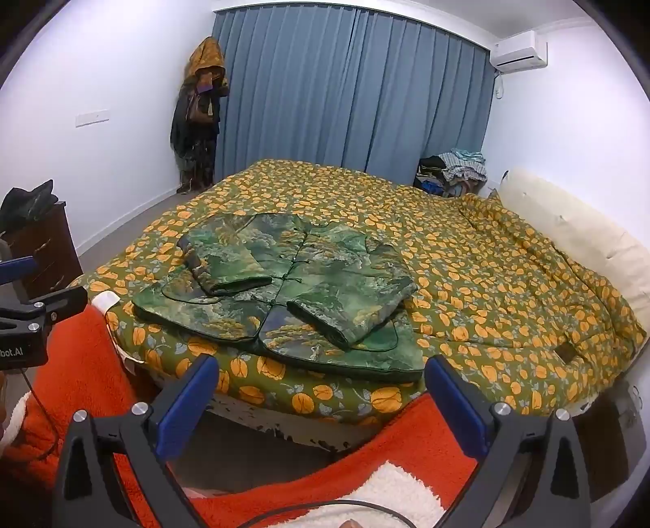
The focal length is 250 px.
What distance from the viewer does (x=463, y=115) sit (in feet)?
6.42

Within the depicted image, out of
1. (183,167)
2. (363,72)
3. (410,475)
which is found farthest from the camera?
(183,167)

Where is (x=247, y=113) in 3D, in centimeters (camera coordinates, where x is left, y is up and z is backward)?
(78.2, 181.9, -221.0)

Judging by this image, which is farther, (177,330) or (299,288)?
(299,288)

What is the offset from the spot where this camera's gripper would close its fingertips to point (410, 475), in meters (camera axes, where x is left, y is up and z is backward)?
(-0.094, -0.170, -0.059)

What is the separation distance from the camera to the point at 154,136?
5.559 feet

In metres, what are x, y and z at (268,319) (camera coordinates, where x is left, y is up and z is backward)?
(0.088, -0.070, -0.427)

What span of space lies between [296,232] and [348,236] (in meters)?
0.17

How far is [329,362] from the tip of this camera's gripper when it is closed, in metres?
0.25

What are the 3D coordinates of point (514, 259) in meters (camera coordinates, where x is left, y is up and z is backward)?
(-0.945, 0.098, -0.934)

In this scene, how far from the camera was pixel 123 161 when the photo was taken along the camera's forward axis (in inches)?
57.54

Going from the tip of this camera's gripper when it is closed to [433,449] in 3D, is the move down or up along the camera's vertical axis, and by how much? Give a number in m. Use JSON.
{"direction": "down", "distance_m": 0.157}

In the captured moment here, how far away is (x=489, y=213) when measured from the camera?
4.007ft

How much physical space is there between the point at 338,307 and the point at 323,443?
1.047 ft

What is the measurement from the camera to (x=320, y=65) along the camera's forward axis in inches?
72.19

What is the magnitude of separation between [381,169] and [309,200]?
5.406 ft

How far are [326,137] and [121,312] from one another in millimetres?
2507

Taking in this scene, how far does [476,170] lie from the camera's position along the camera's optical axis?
203.3 centimetres

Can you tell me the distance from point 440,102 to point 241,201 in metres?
2.43

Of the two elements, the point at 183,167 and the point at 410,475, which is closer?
the point at 410,475

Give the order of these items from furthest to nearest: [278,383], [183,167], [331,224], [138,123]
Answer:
[183,167]
[138,123]
[331,224]
[278,383]

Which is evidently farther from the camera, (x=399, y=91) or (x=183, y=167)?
(x=183, y=167)

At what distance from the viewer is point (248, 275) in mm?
505

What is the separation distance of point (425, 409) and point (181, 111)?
9.153 ft

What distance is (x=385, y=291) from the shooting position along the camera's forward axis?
515mm

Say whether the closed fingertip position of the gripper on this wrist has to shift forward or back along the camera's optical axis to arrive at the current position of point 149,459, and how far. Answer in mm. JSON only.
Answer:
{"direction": "back", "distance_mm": 82}

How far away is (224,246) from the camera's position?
0.60 meters
